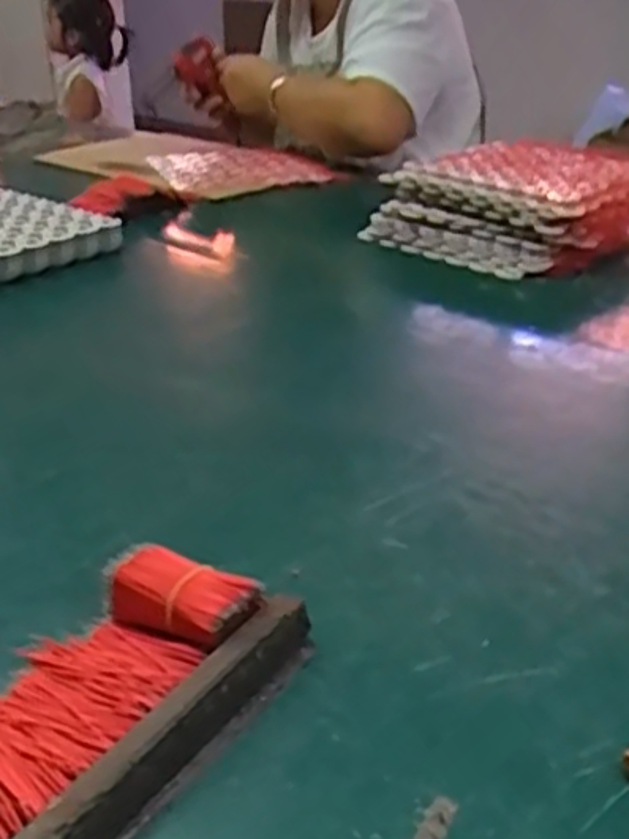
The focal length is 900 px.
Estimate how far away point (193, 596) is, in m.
0.403
